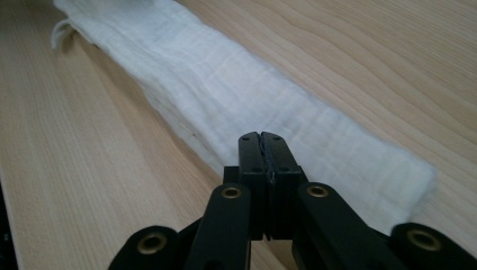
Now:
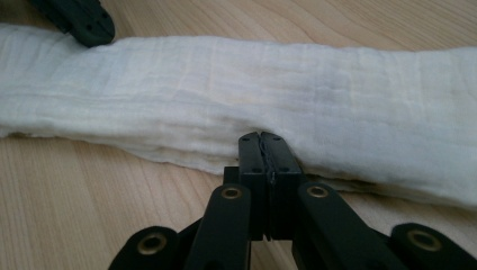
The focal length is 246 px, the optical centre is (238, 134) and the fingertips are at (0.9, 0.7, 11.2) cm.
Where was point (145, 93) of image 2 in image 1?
[169, 60]
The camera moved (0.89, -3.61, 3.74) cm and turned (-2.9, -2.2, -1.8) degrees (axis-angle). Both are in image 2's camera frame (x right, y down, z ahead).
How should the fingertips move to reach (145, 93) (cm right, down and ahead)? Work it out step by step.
Match in image 1: (169, 60)
Lens distortion: small
With the camera's turn undone = (169, 60) rotated by (2.9, 2.2, 1.8) degrees = (181, 45)
Shift in y = 45 - 93 = -48 px
Pixels from centre = 45 - 134 = -89 px
Depth = (focal length * move down - pixels from centre * move ahead) / shift = (246 * (-3.61) - (-89) * 3.74) / (-48) = (-888.06 - (-332.86)) / (-48) = -555.2 / (-48) = 11.6 cm
Right of the camera = (x - centre x) * depth / focal length = (145 - 238) * 11.6 / 246 = -4.4 cm
Down from the camera = (y - centre y) * depth / focal length = (93 - 134) * 11.6 / 246 = -1.9 cm
From the fingertips = (right, down, depth) - fingertips = (-4.4, -1.9, 11.6) - (0.9, 0.7, 11.2) = (-5.3, -2.6, 0.4) cm
Between the fingers? no
